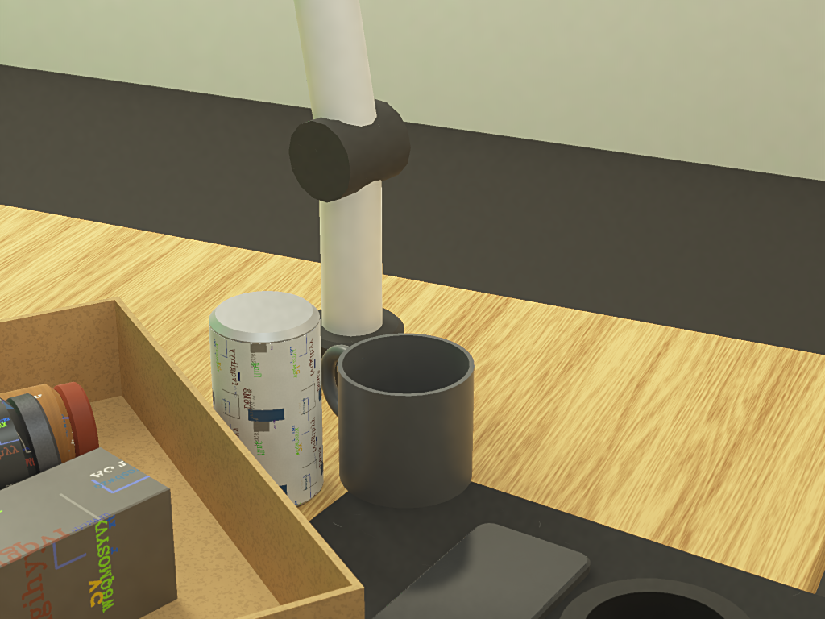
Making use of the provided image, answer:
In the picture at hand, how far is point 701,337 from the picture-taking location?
1.287 metres

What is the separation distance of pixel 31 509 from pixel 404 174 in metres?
2.449

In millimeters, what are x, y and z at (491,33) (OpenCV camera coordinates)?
(156, -544, 3461)

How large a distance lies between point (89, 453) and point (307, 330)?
0.474ft

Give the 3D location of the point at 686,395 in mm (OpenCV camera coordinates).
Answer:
(188, 59, 1206)

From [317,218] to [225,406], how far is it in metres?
2.115

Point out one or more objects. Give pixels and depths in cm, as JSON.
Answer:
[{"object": "mug", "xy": [402, 428], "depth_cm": 104.9}]

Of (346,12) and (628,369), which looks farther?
(628,369)

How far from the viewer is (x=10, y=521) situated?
0.917 m

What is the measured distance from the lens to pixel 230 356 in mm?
1024

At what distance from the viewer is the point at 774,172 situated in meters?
3.350

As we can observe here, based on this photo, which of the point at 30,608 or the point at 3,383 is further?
the point at 3,383

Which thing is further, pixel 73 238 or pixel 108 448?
pixel 73 238

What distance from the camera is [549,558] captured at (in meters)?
1.009

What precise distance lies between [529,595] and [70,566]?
0.828ft

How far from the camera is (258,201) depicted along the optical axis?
321.8 centimetres

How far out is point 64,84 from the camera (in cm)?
383.0

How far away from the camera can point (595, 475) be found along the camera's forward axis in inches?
43.69
